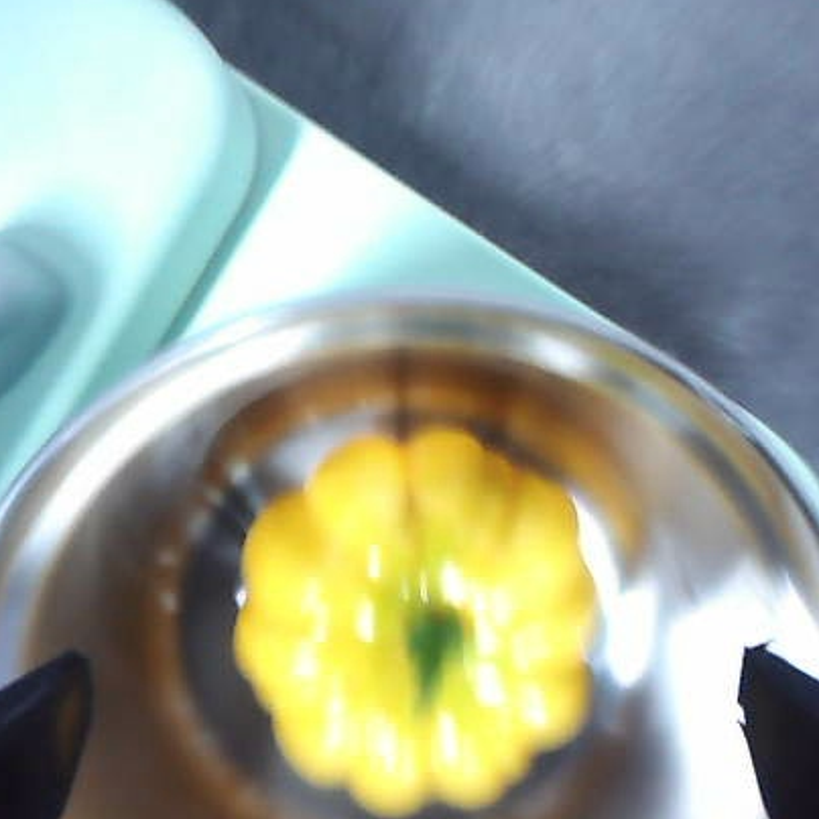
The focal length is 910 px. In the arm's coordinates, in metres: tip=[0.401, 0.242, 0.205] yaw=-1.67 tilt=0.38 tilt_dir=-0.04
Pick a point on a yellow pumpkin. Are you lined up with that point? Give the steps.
Yellow pumpkin: at (415, 620)
Going straight down, the gripper lands at: (424, 611)
Gap right in the image ≈ -0.002 m
Gap up in the image ≈ -0.002 m
Image right, in the arm's axes = (cos(yaw), sin(yaw)) = (cos(-1.67), sin(-1.67)) = (-0.099, -0.995)
Image up, in the arm's axes = (-sin(yaw), cos(yaw)) = (0.995, -0.099)
Move = gap right × image right + gap up × image up = -0.002 × (-0.099, -0.995) + (-0.002) × (0.995, -0.099) = (-0.002, 0.002) m
Goal = tip + move = (0.401, 0.242) + (-0.002, 0.002) = (0.399, 0.244) m
Distance to move = √((-0.002)² + 0.002²) = 0.003 m
Lined up (within 0.02 m)? 0.003 < 0.02, so yes
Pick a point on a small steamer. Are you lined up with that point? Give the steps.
Small steamer: at (51, 563)
Going straight down, the gripper lands at: (424, 611)
Gap right in the image ≈ -0.063 m
Gap up in the image ≈ 0.011 m
Image right, in the arm's axes = (cos(yaw), sin(yaw)) = (cos(-1.67), sin(-1.67)) = (-0.099, -0.995)
Image up, in the arm's axes = (-sin(yaw), cos(yaw)) = (0.995, -0.099)
Move = gap right × image right + gap up × image up = -0.063 × (-0.099, -0.995) + 0.011 × (0.995, -0.099) = (0.017, 0.062) m
Goal = tip + move = (0.401, 0.242) + (0.017, 0.062) = (0.418, 0.304) m
Distance to move = √(0.017² + 0.062²) = 0.064 m
Lined up (within 0.02 m)? 0.064 ≥ 0.02, so no
